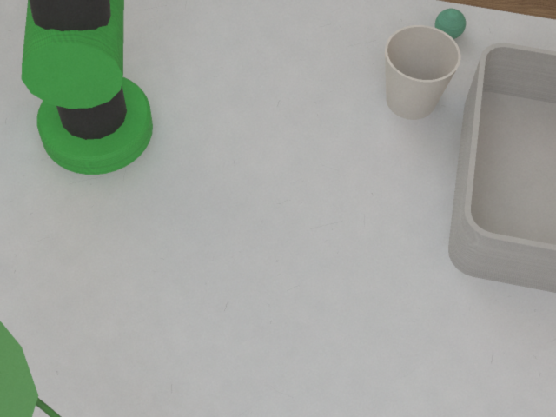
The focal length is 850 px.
Of the spot at pixel <516, 129> and the spot at pixel <461, 1>, which has the smaller depth?
spot at pixel <516, 129>
Of the ball at pixel <451, 23> and the spot at pixel <534, 369>, which has the smaller depth?
spot at pixel <534, 369>
Find the depth of the cup at pixel <421, 62>. Use cm. Digits only.
104.9
